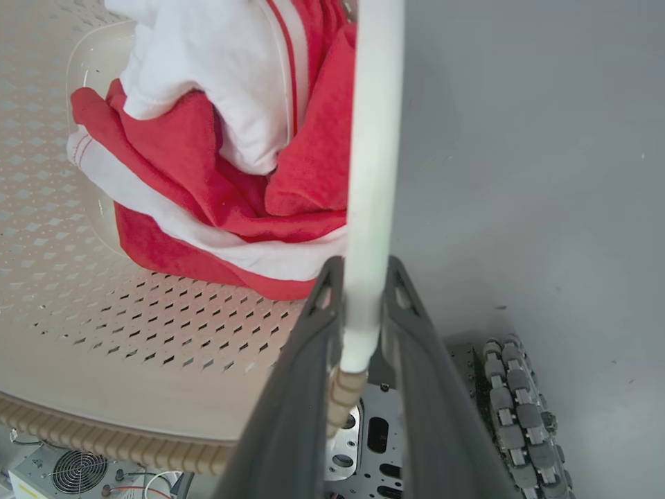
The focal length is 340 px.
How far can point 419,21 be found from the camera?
35.0 centimetres

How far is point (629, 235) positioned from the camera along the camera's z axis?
34.6 centimetres

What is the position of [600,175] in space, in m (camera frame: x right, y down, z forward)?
(0.282, -0.078, 0.338)

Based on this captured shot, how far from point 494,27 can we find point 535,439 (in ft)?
1.355

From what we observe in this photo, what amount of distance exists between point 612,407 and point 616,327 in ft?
0.411

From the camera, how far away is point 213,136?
0.198m

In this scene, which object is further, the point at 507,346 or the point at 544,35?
the point at 507,346

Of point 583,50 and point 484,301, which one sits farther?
point 484,301

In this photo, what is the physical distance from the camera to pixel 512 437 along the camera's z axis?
323 mm

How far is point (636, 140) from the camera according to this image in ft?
1.035

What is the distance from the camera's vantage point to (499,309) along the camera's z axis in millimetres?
427

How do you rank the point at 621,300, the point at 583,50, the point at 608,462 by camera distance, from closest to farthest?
the point at 583,50, the point at 621,300, the point at 608,462

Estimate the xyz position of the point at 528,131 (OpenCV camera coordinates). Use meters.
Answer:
(0.208, -0.126, 0.348)

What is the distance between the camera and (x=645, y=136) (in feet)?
1.022

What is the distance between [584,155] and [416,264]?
222 mm

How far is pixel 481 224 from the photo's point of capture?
398mm

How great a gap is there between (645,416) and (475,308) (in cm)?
26.7

